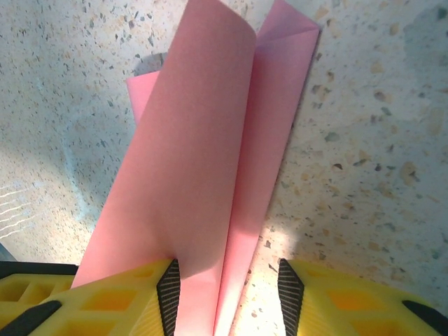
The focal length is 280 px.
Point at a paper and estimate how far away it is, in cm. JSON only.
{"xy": [217, 115], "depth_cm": 7.6}
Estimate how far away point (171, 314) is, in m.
0.083
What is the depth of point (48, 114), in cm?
18.2
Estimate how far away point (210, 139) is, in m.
0.078
